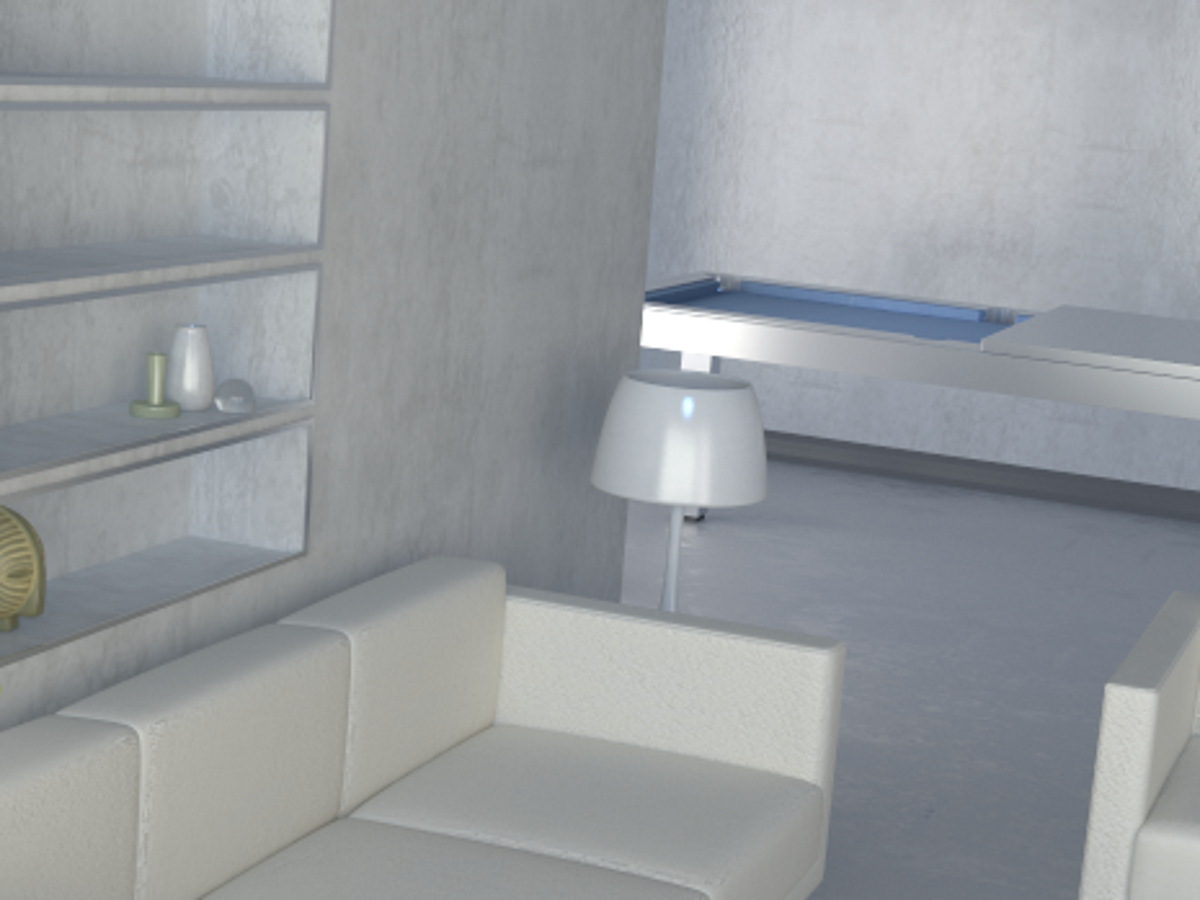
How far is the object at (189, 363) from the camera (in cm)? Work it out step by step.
Opposite edges: (190, 323), (190, 411)
Real size ≈ 13.7 cm
Size in the image = 411 - 323 = 88 px
Focal length ≈ 2290 px
Distance from the camera = focal length * real size / size in the image = 2290 * 13.7 / 88 = 356.5 cm
